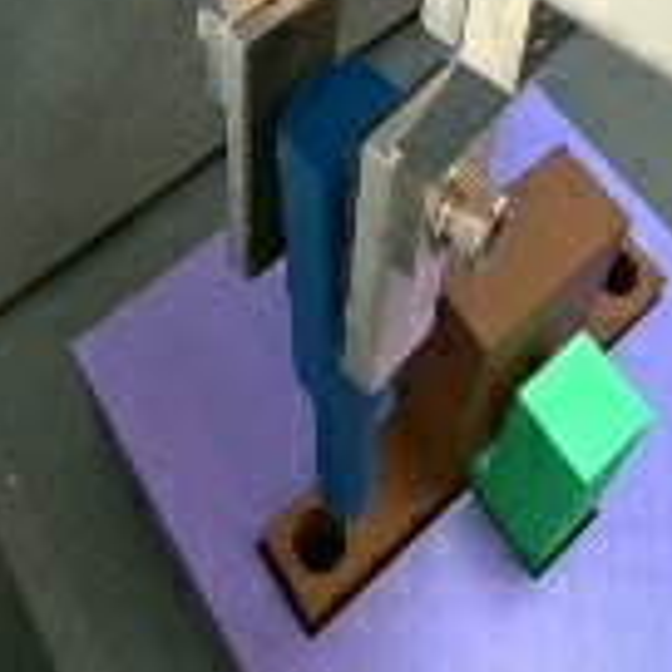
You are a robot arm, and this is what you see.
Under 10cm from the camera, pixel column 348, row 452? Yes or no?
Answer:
No.
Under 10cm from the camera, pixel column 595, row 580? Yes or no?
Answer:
No.
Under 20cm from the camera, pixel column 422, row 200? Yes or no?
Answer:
Yes.
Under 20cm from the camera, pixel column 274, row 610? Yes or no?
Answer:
No.
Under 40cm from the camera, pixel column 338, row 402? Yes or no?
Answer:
Yes.
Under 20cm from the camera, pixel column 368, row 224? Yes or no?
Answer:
Yes.
